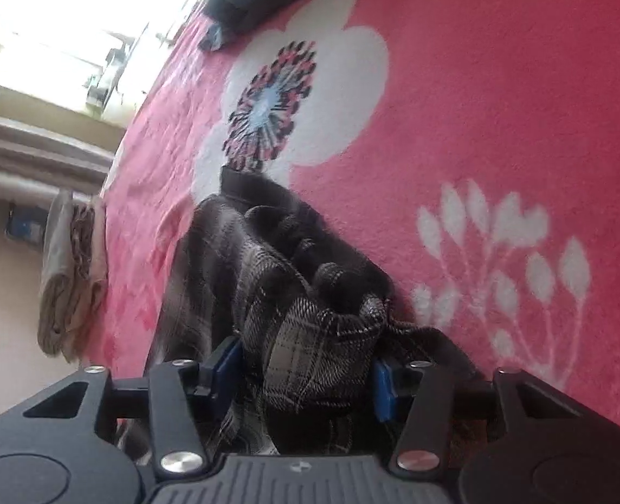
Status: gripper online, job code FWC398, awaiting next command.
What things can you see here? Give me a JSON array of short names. ["gripper", "plaid cloth", "floral blanket", "folded cloths on a rail", "dark cloth"]
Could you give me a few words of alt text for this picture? Gripper holding dark plaid cloth over pink floral blanket
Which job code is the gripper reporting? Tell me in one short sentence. The reported job code is FWC398.
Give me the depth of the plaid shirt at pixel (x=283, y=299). 127 mm
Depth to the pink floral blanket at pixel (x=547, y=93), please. 131 mm
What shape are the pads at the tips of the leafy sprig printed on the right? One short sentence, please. They are rounded ovals, like small leaves or petals.
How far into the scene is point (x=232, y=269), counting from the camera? 156 mm
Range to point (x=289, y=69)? 299 mm
